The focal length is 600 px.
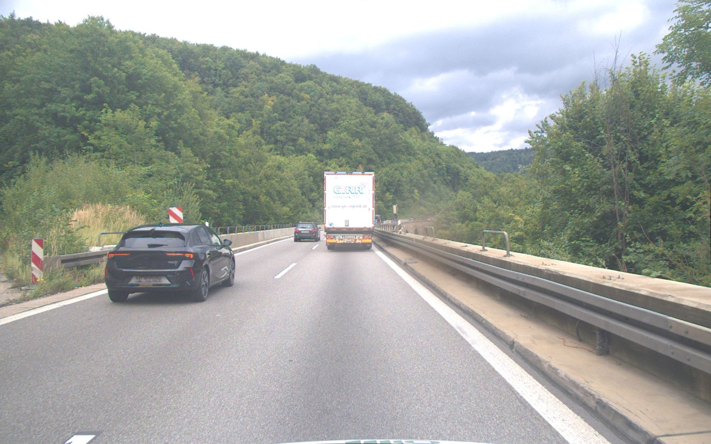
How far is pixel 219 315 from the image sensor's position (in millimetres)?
10130

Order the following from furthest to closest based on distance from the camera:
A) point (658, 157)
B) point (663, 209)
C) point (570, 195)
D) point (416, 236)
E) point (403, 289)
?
point (416, 236) → point (570, 195) → point (658, 157) → point (663, 209) → point (403, 289)

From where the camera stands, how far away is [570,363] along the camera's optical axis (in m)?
6.00

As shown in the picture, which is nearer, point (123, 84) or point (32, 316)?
point (32, 316)

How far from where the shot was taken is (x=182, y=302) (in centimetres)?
1006

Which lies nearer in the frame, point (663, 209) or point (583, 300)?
point (583, 300)

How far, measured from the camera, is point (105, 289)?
9.50 metres

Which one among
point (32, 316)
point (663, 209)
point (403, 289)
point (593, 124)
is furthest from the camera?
point (593, 124)

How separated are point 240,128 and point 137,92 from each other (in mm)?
10420

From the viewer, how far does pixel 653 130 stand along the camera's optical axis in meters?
16.7

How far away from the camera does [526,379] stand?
602 centimetres

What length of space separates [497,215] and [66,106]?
3810 centimetres

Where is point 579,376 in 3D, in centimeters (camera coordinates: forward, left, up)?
(548, -200, -138)

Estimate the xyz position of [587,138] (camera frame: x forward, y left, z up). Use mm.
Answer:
(19167, -7244, 2443)

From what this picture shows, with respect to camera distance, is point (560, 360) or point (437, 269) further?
point (437, 269)

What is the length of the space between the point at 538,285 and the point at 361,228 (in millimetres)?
21776

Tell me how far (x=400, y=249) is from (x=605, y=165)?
13904mm

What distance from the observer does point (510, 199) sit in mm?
37368

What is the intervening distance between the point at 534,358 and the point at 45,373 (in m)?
5.16

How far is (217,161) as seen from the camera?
203ft

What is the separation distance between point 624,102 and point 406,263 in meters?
8.53

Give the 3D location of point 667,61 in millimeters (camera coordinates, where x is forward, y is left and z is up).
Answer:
(11209, -5731, 2804)

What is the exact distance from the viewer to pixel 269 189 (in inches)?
3019
